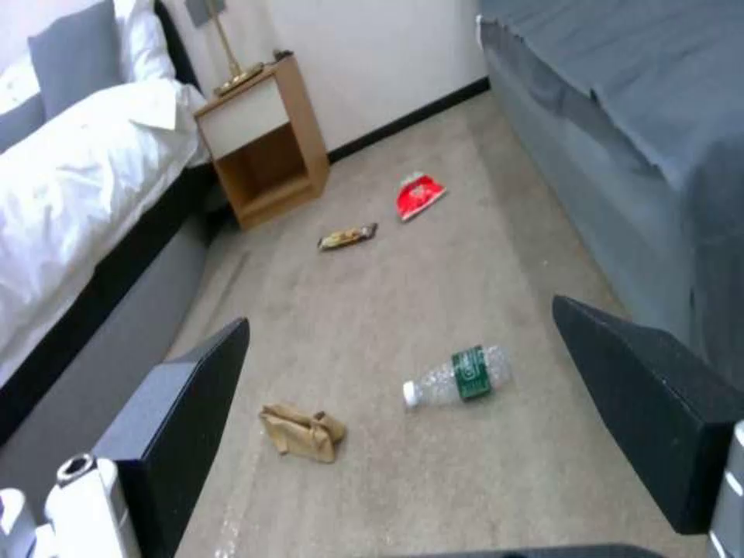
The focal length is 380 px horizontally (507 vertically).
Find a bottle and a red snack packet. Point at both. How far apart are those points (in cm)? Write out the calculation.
Bottle: at (477, 370), depth ≈ 62.2 cm
Red snack packet: at (422, 191), depth ≈ 121.8 cm
Difference across the image ≈ 31.8 cm
Depth difference = 121.8 − 62.2 = 59.6 cm
Straight-line distance = √(difference across the image² + depth difference²) = √(31.8² + 59.6²) = 67.6 cm
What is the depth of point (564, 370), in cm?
62.1
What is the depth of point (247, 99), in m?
1.53
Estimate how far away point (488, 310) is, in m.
0.79
